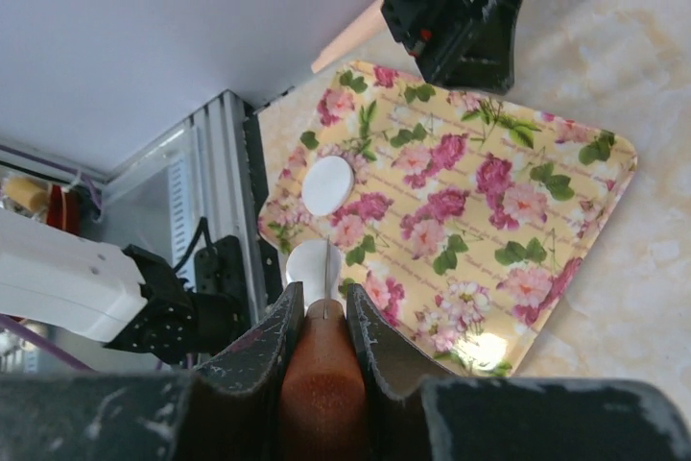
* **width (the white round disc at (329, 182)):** 6 cm.
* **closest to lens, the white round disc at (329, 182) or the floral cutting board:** The floral cutting board.
